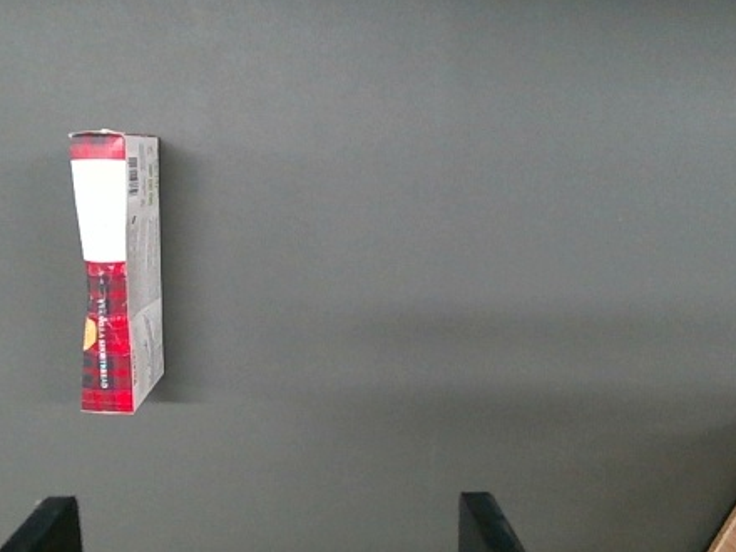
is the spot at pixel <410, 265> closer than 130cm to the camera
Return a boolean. true
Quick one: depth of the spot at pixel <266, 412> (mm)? Its depth is about 567mm.
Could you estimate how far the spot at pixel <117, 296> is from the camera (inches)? It's 17.1in away.
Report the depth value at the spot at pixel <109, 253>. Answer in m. 0.429m, roughly.
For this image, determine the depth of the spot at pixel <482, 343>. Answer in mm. Roughly 572mm from the viewpoint.
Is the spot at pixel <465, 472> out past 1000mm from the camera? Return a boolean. false
